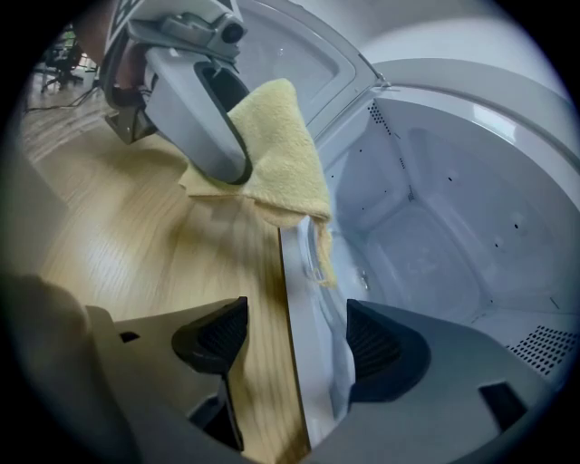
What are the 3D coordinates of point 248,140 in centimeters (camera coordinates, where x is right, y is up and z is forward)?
(-3.0, 6.4, 8.3)

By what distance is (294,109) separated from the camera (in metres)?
0.069

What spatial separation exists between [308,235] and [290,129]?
11.0 centimetres

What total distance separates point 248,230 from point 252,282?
0.066m

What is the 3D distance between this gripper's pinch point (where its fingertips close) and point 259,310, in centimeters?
3.1

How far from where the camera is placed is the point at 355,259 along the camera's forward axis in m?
0.226

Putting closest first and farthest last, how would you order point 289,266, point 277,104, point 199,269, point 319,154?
point 277,104
point 199,269
point 289,266
point 319,154

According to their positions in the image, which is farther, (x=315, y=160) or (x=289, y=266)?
(x=289, y=266)

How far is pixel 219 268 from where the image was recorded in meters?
0.113

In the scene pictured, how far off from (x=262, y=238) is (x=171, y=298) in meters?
0.118

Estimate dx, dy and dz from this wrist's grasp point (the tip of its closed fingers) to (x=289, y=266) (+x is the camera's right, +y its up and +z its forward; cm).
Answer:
(0.5, 1.6, 3.1)

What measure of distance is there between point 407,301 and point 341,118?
361 millimetres

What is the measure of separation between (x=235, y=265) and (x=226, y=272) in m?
0.012

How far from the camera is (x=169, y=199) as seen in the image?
11.1 centimetres

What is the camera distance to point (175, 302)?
73 millimetres

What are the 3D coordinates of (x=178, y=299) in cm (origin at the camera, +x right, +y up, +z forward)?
(-8.1, -4.9, 7.6)

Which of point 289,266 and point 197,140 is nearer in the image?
point 197,140

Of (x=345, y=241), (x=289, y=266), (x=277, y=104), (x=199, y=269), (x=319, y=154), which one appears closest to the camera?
(x=277, y=104)

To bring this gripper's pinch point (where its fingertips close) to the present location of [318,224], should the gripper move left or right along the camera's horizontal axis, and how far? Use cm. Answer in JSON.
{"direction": "right", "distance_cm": 2.5}

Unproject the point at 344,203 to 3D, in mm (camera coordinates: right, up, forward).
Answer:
(116, 60, 281)

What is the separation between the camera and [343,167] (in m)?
0.214

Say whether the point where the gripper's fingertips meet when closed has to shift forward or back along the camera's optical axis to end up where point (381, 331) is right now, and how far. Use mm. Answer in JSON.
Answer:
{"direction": "back", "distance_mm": 68}

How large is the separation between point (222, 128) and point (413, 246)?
0.385 m

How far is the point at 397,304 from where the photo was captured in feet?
0.761

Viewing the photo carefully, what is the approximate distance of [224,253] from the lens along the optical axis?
0.126 meters

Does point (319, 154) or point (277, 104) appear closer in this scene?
point (277, 104)

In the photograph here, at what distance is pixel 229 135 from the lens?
7.9cm
